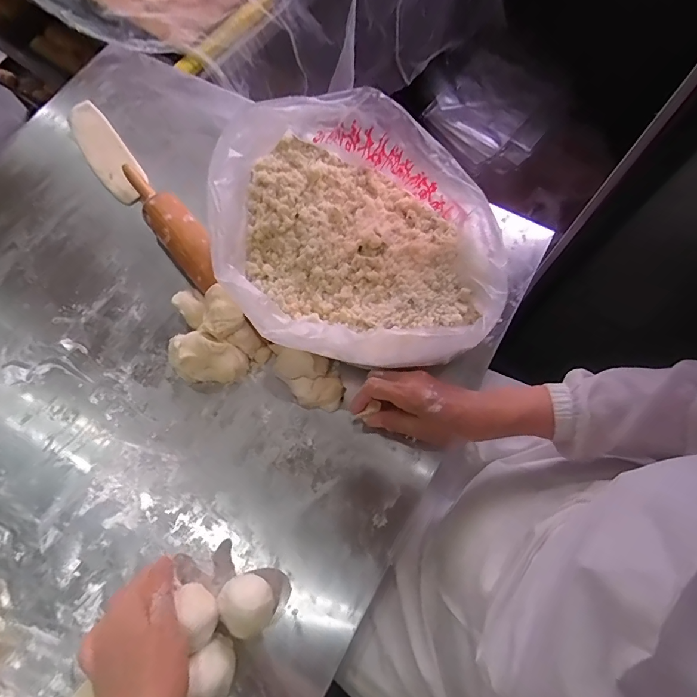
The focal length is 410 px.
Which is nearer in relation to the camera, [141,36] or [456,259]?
[456,259]

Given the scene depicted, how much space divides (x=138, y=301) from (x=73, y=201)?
0.204m

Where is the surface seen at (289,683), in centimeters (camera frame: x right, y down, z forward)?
(-5.8, 33.2, 40.6)

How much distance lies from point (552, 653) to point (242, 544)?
31.9 cm

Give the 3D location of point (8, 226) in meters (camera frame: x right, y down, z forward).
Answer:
(-0.499, -0.179, 0.600)

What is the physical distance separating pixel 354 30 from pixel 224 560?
0.890 meters

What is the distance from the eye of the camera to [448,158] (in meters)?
0.438

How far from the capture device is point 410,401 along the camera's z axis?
41.3cm

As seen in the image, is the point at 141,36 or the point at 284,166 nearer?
the point at 284,166

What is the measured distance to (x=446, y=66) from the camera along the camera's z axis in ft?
3.177

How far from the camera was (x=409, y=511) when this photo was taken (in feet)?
2.013

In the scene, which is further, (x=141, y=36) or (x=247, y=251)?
(x=141, y=36)

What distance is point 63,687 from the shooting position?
411mm

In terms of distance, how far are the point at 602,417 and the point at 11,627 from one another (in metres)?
0.633

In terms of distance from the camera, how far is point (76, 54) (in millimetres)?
1177

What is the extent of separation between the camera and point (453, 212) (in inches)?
18.23

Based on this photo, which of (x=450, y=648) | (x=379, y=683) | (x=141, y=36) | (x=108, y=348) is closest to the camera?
(x=450, y=648)

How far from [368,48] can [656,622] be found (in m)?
1.029

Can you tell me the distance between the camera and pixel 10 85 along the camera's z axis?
61.79 inches

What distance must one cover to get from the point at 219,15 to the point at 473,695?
1023 millimetres

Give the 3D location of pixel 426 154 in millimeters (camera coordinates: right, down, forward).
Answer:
(84, -207, 438)

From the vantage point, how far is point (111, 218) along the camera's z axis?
0.588 m

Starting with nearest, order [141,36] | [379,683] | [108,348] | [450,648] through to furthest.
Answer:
[450,648]
[379,683]
[108,348]
[141,36]
